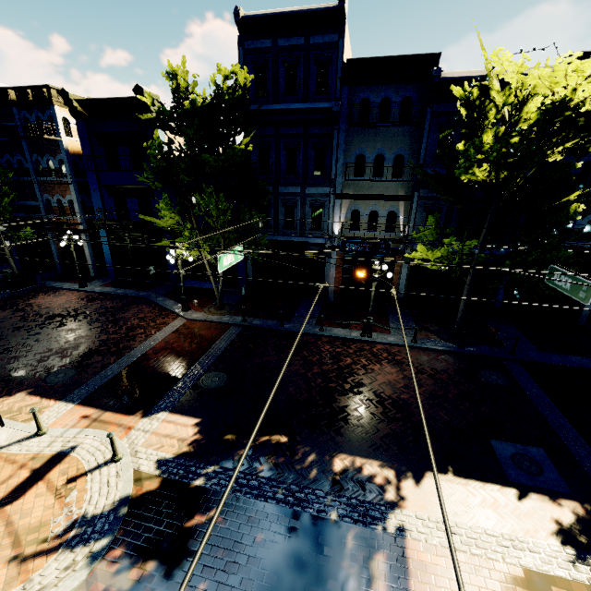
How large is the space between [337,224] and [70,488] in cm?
1517

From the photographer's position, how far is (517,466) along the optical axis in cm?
779

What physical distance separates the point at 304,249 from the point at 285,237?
1.65 meters

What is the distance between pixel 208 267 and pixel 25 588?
1242cm

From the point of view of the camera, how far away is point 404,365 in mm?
12078

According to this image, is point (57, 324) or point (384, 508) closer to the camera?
point (384, 508)

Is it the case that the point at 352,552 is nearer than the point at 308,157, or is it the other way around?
the point at 352,552

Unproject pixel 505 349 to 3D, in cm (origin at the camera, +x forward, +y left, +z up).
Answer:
(1310, -931, -240)

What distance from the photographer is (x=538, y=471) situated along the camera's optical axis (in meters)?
7.67

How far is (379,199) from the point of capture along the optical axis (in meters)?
16.0

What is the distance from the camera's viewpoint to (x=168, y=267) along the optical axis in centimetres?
1992

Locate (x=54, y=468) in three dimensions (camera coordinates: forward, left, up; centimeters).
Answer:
(749, 610, -439)

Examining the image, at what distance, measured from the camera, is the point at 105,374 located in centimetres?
1114

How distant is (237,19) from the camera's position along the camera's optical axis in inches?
558

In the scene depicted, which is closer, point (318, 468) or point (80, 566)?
point (80, 566)

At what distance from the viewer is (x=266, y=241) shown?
51.3ft

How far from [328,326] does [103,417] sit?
981 cm

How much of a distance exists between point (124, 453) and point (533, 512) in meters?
10.1

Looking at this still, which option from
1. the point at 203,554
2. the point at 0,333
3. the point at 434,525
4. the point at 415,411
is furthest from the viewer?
the point at 0,333

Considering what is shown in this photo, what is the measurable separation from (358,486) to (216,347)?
318 inches

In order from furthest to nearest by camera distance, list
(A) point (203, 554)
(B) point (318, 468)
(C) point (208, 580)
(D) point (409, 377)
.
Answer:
(D) point (409, 377), (B) point (318, 468), (A) point (203, 554), (C) point (208, 580)

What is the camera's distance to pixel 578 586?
5469mm

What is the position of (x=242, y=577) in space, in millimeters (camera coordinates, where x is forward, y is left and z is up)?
(5508, 990, -5258)
